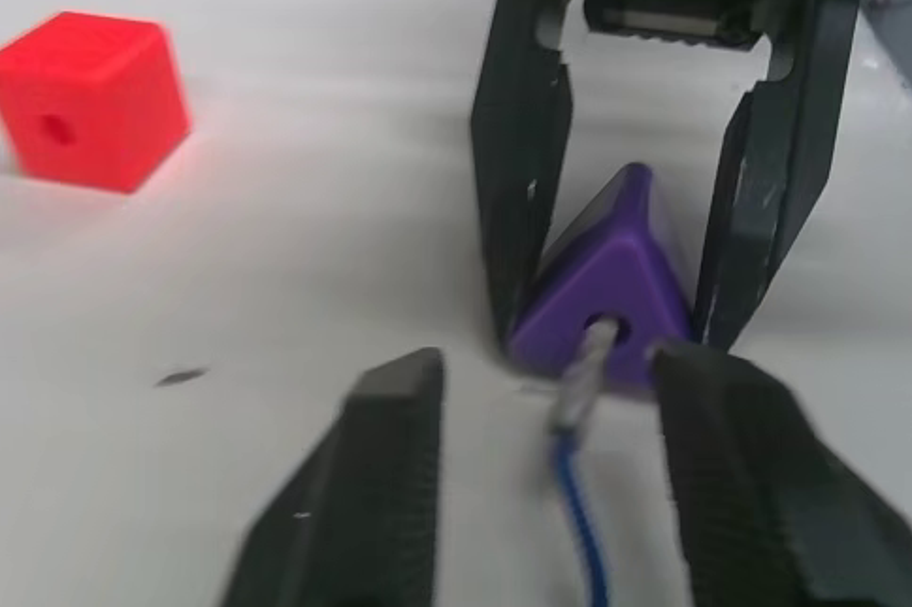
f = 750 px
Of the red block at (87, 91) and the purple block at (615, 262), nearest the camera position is the purple block.
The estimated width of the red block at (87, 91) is 4 centimeters.
